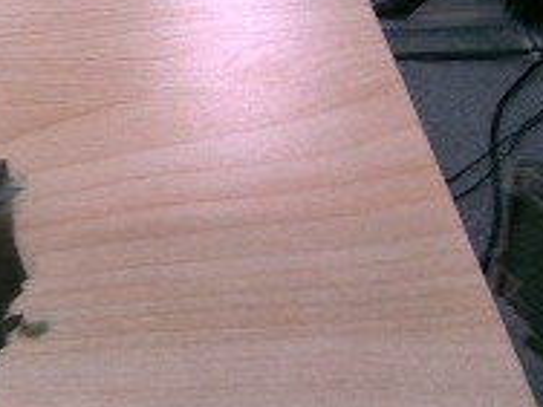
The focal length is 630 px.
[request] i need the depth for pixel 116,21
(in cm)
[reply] 22.0
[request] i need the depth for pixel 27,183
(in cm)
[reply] 16.6
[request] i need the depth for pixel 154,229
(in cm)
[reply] 15.9
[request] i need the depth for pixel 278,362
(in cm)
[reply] 13.8
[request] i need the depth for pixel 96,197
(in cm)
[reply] 16.5
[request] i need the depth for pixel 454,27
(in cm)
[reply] 141.4
